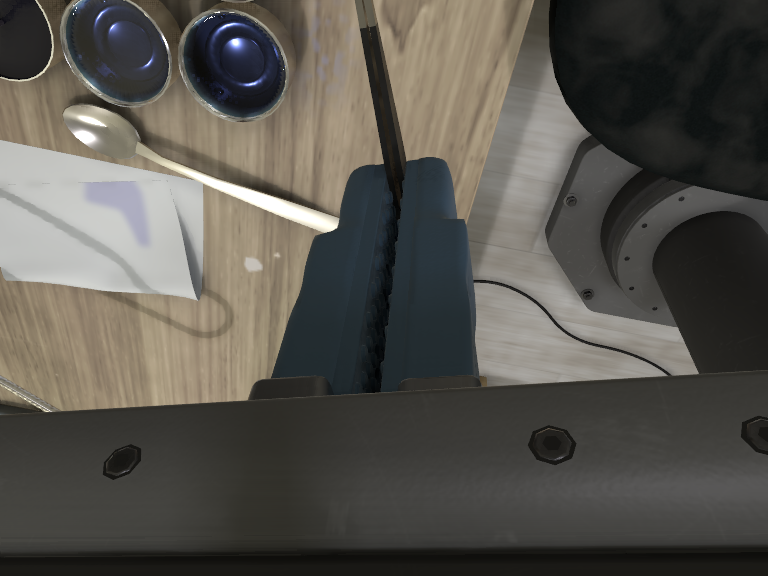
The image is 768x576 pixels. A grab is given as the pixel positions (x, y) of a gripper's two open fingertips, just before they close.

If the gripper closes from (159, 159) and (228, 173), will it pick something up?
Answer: No

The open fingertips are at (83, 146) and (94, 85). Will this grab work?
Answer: No

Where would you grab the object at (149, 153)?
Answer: [[184, 192], [203, 137]]

